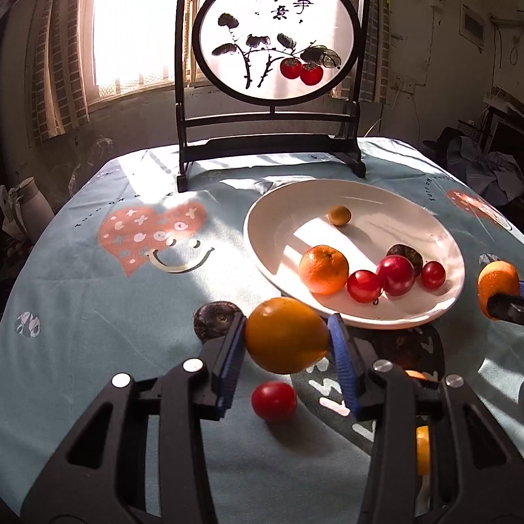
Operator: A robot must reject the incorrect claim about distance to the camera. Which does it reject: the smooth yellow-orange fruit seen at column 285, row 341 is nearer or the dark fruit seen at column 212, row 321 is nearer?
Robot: The dark fruit is nearer
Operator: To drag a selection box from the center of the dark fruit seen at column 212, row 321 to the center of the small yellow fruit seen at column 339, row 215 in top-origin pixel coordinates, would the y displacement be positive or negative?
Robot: Negative
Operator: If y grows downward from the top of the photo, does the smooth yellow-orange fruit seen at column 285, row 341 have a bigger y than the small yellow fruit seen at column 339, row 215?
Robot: Yes
